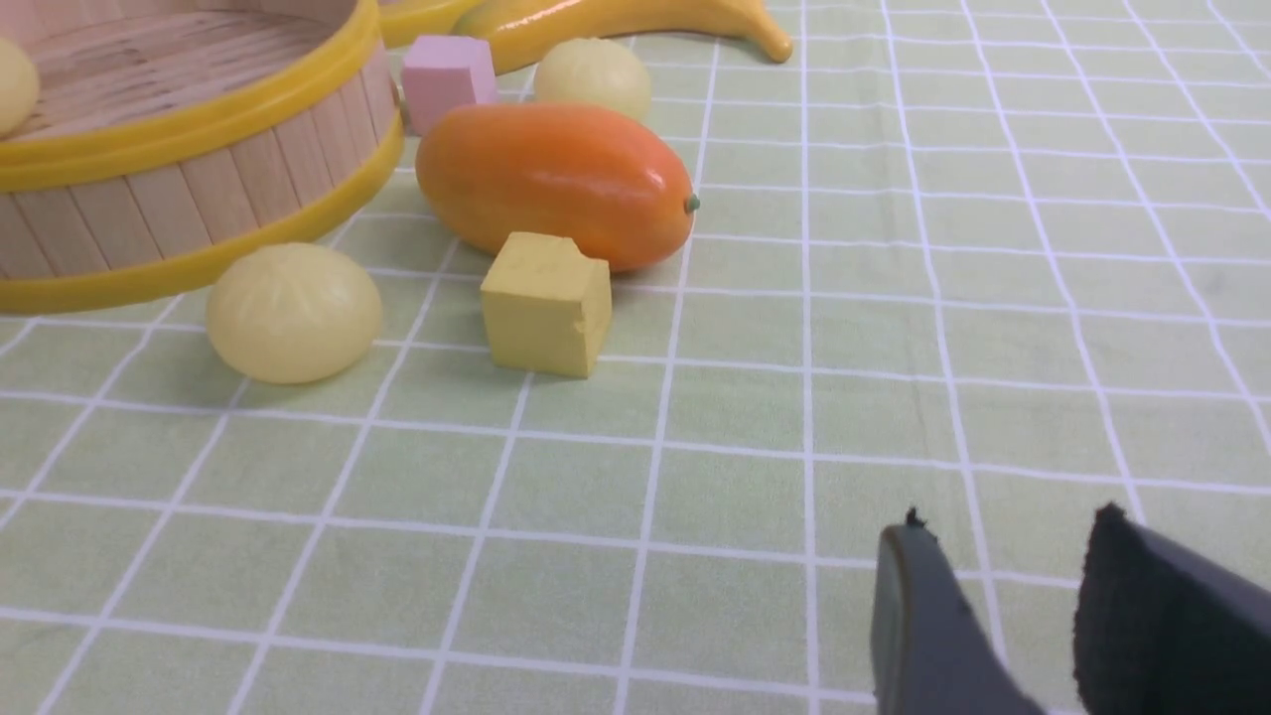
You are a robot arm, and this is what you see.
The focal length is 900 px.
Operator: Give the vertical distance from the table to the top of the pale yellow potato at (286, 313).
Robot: 3.9 cm
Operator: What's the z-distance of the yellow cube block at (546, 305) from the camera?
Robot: 29.3 cm
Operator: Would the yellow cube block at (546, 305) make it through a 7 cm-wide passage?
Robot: Yes
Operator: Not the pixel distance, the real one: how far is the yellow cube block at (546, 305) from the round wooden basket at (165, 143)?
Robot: 15.1 cm
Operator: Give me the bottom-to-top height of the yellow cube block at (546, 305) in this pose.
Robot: 3.6 cm
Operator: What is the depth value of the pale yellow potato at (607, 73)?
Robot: 41.8 cm
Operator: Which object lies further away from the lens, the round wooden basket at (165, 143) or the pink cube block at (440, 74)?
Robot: The pink cube block
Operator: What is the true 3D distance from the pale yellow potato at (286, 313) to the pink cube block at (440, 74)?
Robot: 17.1 cm
